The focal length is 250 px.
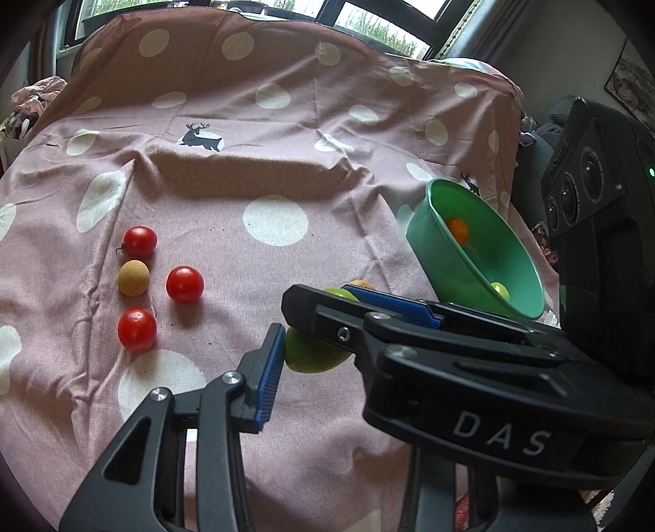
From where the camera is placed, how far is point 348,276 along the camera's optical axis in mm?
235

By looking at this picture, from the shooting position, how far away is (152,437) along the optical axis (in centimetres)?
4.2

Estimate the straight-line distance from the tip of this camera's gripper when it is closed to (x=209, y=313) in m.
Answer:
0.096

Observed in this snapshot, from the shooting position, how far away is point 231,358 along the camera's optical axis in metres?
0.157

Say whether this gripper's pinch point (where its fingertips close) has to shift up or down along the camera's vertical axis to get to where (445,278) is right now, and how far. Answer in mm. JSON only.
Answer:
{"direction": "up", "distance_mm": 25}

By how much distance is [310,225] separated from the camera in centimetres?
25.9

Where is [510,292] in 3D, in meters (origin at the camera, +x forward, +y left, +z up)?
(0.285, -0.256, -0.034)

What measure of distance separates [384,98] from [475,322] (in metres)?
0.576

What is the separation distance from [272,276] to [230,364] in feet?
0.269

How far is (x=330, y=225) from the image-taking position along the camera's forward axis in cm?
27.0

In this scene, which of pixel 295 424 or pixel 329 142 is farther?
pixel 329 142

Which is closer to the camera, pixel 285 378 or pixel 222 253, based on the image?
pixel 285 378

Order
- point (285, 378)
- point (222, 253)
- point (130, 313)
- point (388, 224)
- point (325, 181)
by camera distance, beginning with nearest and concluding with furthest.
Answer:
point (130, 313) < point (285, 378) < point (222, 253) < point (388, 224) < point (325, 181)

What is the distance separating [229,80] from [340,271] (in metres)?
0.437

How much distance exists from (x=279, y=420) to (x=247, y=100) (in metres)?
0.462

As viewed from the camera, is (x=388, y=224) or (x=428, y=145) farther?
(x=428, y=145)

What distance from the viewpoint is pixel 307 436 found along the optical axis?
137 millimetres

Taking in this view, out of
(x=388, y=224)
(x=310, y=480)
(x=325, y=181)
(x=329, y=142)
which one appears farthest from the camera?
(x=329, y=142)

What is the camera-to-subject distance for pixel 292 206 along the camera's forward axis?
10.54 inches

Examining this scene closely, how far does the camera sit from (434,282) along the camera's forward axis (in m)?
0.222

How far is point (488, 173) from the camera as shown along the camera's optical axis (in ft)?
1.768

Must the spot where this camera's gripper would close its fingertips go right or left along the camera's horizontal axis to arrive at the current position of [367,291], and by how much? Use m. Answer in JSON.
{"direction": "right", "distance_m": 0.021}

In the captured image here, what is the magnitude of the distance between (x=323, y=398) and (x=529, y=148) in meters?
1.004

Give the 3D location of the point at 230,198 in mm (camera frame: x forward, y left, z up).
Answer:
(242, 102, 72)

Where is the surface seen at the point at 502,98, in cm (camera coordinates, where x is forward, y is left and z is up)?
(46.6, -50.2, 48.8)

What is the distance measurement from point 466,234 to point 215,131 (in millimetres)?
384

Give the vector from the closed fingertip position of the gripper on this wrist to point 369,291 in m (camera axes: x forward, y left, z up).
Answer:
(0.002, -0.022, 0.022)
